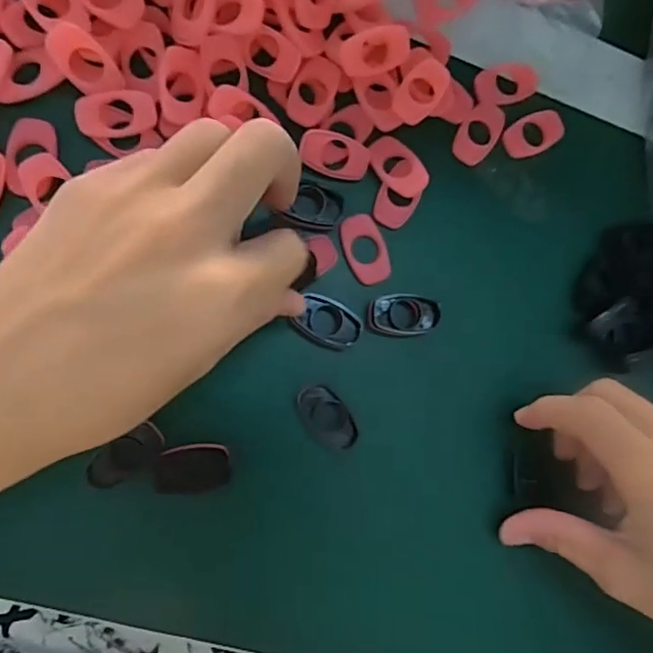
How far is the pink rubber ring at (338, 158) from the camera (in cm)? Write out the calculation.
Edge pixels: (300, 143), (368, 167)
Physical size ≈ 3.3 cm
Size in pixels = √((368 − 300)² + (167 − 143)²) = 72 px
Focal length ≈ 560 px
Depth = focal length × physical size / size in pixels = 560 × 3.3 / 72 = 25.7 cm
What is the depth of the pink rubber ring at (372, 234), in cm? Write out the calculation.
Edge pixels: (352, 216), (377, 283)
Physical size ≈ 3.3 cm
Size in pixels = √((377 − 352)² + (283 − 216)²) = 72 px
Depth = focal length × physical size / size in pixels = 560 × 3.3 / 72 = 25.7 cm
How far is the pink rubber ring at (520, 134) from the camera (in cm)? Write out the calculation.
Edge pixels: (504, 149), (562, 120)
Physical size ≈ 3.2 cm
Size in pixels = √((562 − 504)² + (149 − 120)²) = 65 px
Depth = focal length × physical size / size in pixels = 560 × 3.2 / 65 = 27.6 cm
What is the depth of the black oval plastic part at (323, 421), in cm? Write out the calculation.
Edge pixels: (301, 389), (351, 447)
Physical size ≈ 3.4 cm
Size in pixels = √((351 − 301)² + (447 − 389)²) = 77 px
Depth = focal length × physical size / size in pixels = 560 × 3.4 / 77 = 24.7 cm
